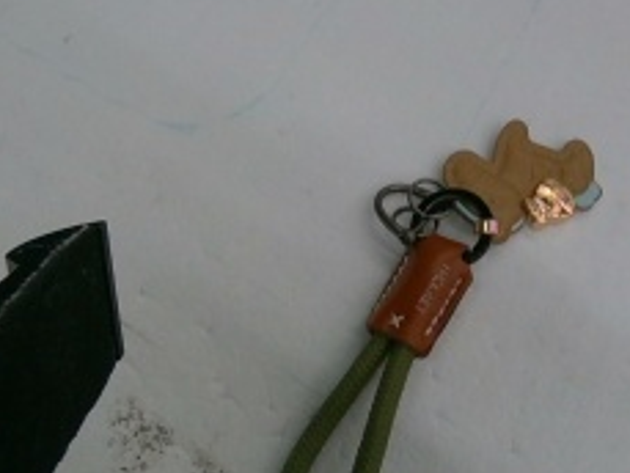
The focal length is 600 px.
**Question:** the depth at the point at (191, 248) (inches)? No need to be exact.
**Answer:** 8

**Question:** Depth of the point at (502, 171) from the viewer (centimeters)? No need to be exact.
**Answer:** 21

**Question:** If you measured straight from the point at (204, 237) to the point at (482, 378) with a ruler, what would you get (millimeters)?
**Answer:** 100

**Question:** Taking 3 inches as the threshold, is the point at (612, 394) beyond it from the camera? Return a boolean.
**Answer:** true

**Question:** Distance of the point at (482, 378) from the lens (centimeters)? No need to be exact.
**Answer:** 19

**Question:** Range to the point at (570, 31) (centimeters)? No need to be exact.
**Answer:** 24

